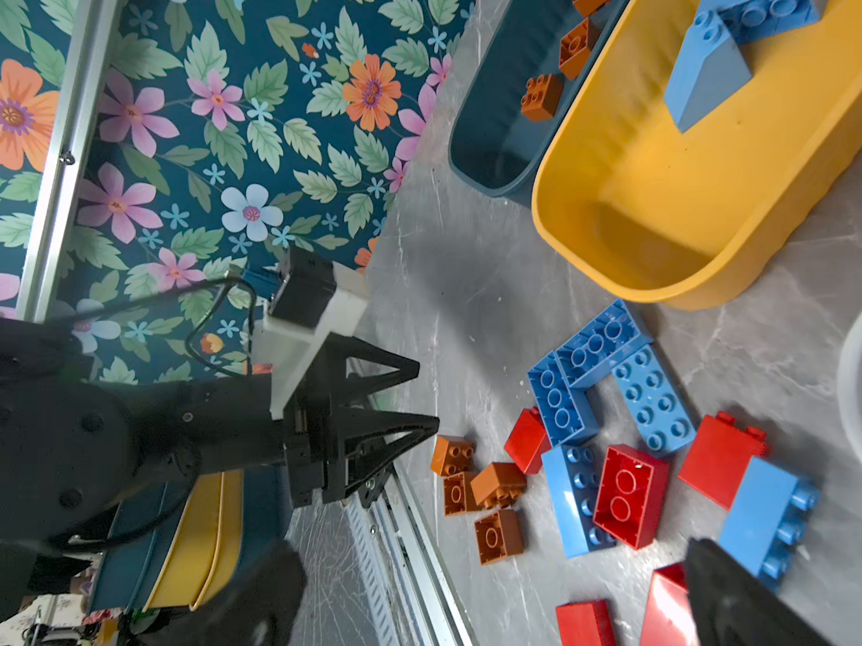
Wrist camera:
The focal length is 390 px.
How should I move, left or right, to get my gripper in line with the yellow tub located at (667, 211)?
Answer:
right
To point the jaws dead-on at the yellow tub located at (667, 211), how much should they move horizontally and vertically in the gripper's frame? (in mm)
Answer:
130 mm to the right / 40 mm up
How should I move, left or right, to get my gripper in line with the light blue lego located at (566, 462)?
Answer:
right
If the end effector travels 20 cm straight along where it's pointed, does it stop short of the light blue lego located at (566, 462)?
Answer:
no
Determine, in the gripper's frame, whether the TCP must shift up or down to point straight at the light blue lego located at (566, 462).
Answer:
down
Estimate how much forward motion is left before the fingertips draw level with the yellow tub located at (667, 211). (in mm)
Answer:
roughly 225 mm
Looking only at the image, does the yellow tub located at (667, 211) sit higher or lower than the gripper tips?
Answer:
higher
